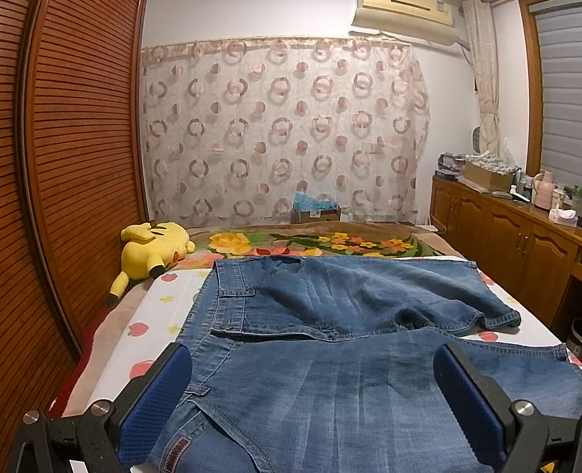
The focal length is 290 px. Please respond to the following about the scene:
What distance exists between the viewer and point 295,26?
1706 mm

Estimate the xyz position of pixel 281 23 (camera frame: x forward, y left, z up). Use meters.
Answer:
(1.696, 0.102, 1.537)

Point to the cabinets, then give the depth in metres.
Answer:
[507,236], 1.315 metres

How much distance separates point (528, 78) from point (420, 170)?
1.155m

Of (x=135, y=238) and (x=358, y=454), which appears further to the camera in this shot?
(x=135, y=238)

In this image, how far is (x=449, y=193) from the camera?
6.259 ft

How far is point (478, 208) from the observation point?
5.211 ft

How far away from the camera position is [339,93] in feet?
6.210

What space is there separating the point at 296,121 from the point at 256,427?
199.2 cm

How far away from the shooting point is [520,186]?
142.0 cm

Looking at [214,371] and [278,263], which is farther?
[278,263]

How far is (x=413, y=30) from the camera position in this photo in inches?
64.24

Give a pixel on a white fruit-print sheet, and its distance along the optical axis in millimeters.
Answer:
(168,316), 384 millimeters

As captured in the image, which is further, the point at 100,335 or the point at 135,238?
the point at 135,238

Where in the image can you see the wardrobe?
(36,161)

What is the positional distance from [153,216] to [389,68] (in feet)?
6.714

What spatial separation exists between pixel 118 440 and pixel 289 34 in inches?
88.66

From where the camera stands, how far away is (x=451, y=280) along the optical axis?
1.333 ft

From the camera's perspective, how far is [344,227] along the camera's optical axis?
153.0 cm

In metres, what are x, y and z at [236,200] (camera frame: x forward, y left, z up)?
(2.071, 0.389, 0.260)
